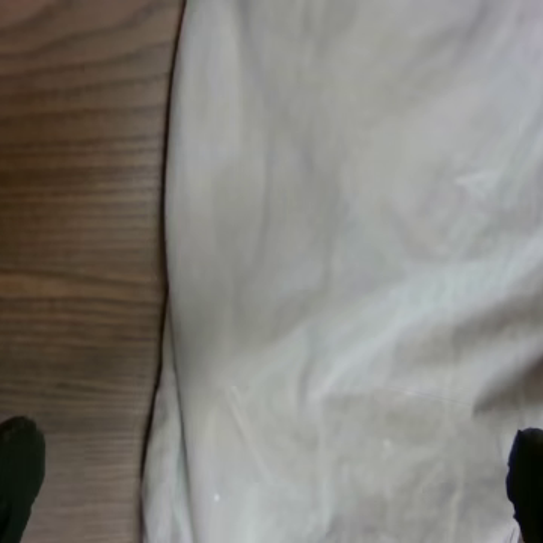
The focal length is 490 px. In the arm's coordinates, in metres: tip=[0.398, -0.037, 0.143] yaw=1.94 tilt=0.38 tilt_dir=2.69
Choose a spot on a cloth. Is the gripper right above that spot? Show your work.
Cloth: pixel (463, 168)
Spot straight below the gripper: (189, 282)
Error right in the picture ≈ 0.149 m
Error up in the picture ≈ 0.057 m
Picture right, in the arm's axes = (cos(yaw), sin(yaw)) = (cos(1.94), sin(1.94)) = (-0.361, 0.933)
Picture up, in the arm's axes = (-sin(yaw), cos(yaw)) = (-0.933, -0.361)
Move = error right × picture right + error up × picture up = 0.149 × (-0.361, 0.933) + 0.057 × (-0.933, -0.361) = (-0.107, 0.118) m
Goal = tip + move = (0.398, -0.037) + (-0.107, 0.118) = (0.291, 0.081) m
Distance to move = √((-0.107)² + 0.118²) = 0.159 m
Lined up (within 0.02 m)? 0.159 ≥ 0.02, so no
